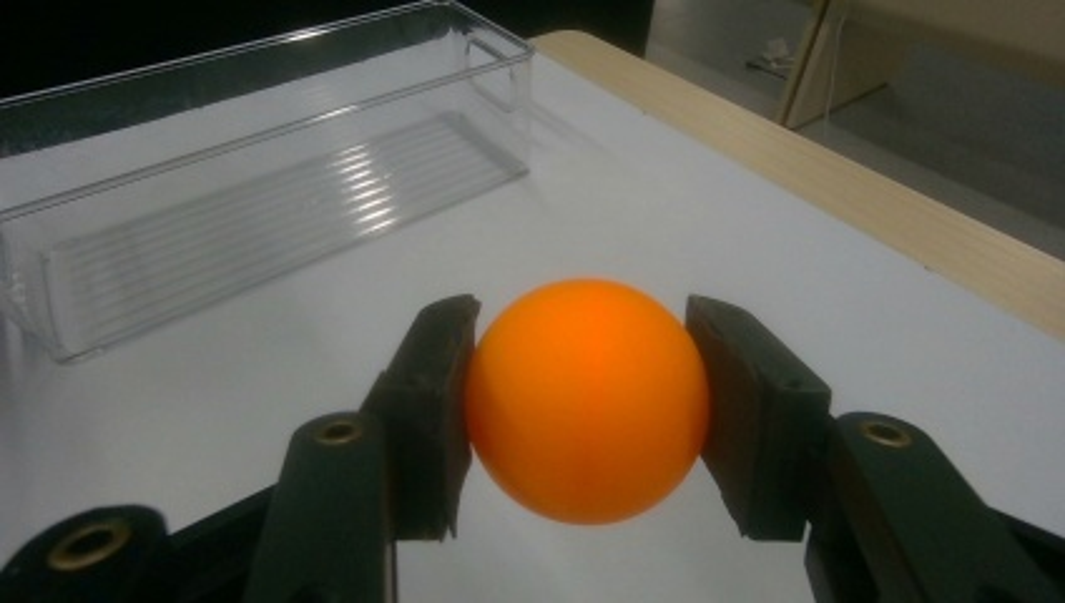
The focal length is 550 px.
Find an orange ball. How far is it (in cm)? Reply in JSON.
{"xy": [586, 378], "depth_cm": 7.6}
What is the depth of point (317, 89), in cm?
31.8
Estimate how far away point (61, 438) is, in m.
0.211
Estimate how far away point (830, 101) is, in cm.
166.7
